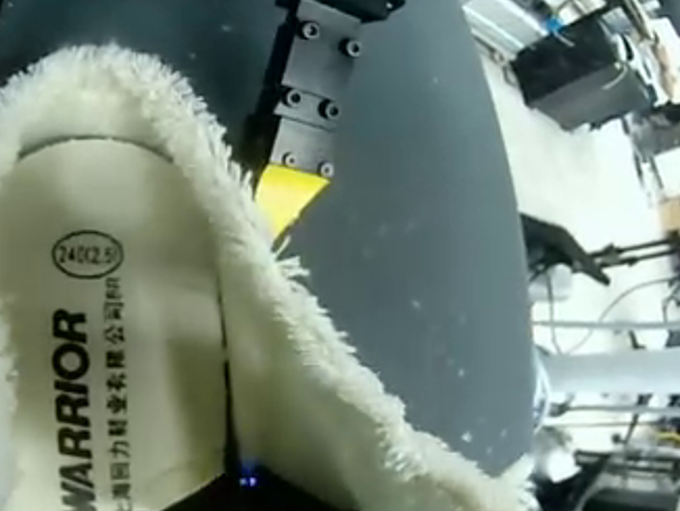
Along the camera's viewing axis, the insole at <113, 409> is 0.091 m out.
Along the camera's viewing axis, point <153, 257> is 0.103 m out.
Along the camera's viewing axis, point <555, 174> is 1.935 m out.
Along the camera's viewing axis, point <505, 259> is 0.239 m out.
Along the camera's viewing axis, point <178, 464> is 0.097 m out.
